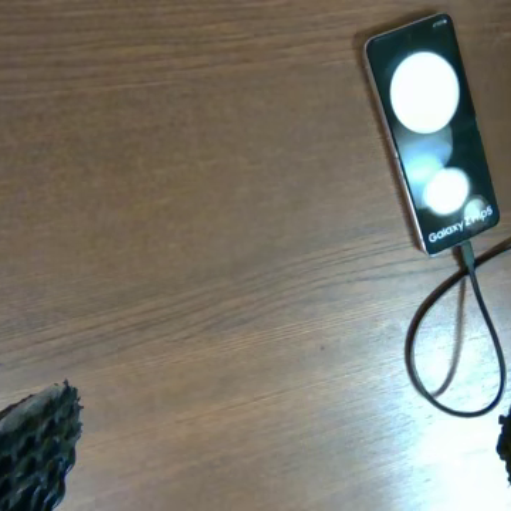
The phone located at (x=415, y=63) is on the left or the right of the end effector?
right
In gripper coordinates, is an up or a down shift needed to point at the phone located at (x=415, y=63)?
up
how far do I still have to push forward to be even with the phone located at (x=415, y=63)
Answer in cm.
27.8
